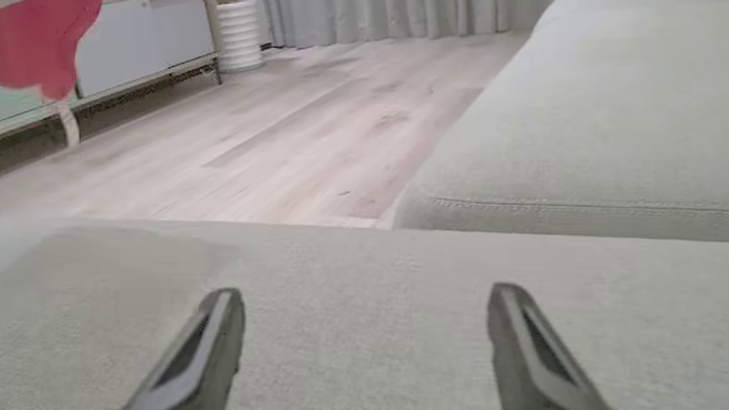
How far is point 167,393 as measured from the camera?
83 mm

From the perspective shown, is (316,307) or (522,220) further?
(522,220)

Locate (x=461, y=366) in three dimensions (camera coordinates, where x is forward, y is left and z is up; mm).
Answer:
(261, -42, -71)

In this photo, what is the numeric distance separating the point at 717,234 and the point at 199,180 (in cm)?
147.9

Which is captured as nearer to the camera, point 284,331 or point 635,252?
point 284,331

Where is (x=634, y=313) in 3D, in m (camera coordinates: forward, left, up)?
(0.288, -0.130, -0.053)

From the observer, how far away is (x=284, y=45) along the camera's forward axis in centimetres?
406.1

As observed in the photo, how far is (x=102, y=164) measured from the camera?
202.3 centimetres

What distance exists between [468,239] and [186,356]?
0.327m

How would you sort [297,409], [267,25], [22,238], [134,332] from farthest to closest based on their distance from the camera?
[267,25]
[22,238]
[134,332]
[297,409]

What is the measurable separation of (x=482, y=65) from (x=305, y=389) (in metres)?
2.629

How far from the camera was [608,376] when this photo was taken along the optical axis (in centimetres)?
24.4

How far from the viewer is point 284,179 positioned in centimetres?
168.4

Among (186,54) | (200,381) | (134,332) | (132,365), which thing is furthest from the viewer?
(186,54)

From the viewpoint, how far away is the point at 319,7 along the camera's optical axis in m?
3.894

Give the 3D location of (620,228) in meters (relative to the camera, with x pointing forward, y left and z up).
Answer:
(0.513, -0.216, -0.020)

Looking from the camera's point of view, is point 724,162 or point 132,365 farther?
point 724,162

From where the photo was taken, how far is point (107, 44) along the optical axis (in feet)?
7.911

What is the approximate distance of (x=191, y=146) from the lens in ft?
6.884

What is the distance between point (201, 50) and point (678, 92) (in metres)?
2.642

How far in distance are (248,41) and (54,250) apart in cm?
307.7

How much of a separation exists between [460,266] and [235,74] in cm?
318.4

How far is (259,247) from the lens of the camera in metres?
0.423
